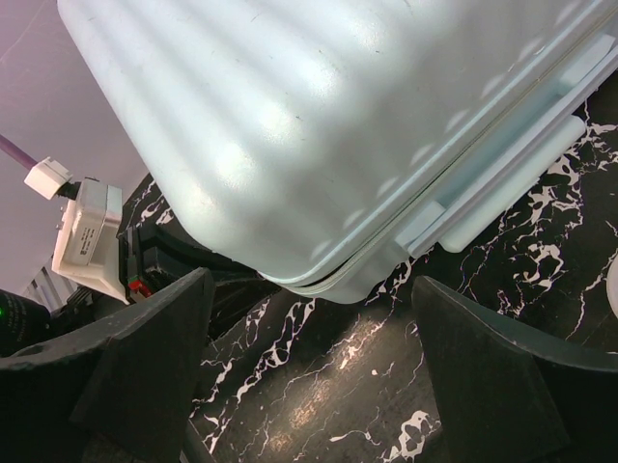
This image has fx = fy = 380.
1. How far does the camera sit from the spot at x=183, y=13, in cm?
Approximately 26.3 centimetres.
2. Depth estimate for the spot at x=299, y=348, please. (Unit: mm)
The depth is 412 millimetres.
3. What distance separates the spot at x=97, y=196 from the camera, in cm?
23.4 centimetres, roughly.
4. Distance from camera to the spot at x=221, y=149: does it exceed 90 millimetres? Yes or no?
yes
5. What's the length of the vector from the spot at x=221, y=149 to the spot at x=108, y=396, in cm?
They're about 14.7 centimetres apart.
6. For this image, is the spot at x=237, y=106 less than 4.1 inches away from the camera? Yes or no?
no
